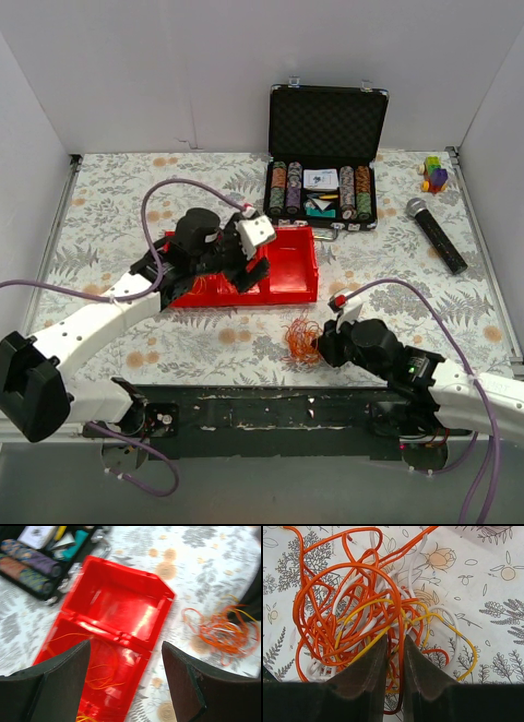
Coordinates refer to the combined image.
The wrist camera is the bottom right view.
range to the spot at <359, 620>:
15 cm
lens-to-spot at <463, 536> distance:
18 cm
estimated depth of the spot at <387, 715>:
18 cm
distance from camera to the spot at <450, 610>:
18 cm
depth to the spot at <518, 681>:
16 cm
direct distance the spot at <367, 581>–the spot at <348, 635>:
4 cm
